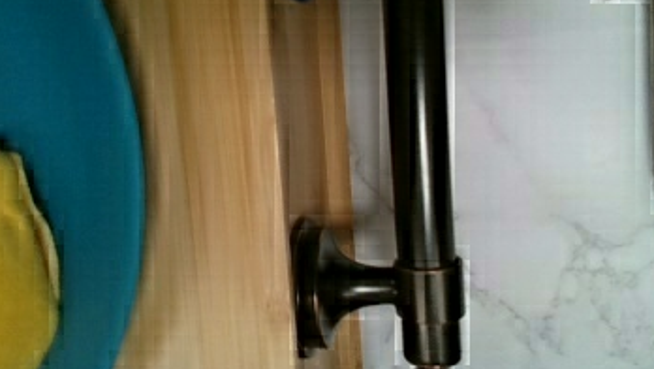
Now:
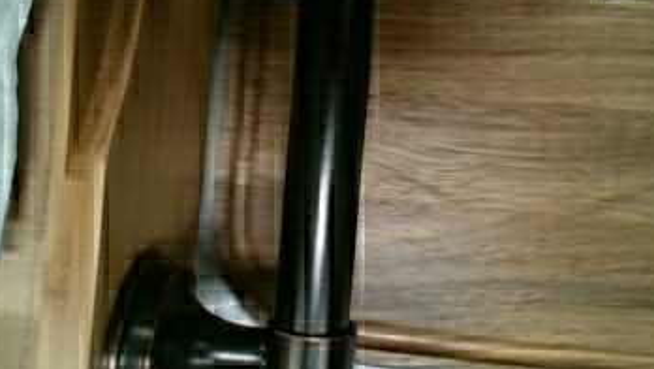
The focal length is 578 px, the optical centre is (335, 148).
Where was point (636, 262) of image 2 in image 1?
out of view
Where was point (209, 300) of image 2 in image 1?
out of view
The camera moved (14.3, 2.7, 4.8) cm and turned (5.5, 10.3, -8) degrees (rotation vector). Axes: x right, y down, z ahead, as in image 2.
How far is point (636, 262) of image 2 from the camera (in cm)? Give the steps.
In image 1: out of view, so can't triangulate
Depth ≈ 22.5 cm
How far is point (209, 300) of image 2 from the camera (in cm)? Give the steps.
In image 1: out of view, so can't triangulate
Depth ≈ 23.0 cm
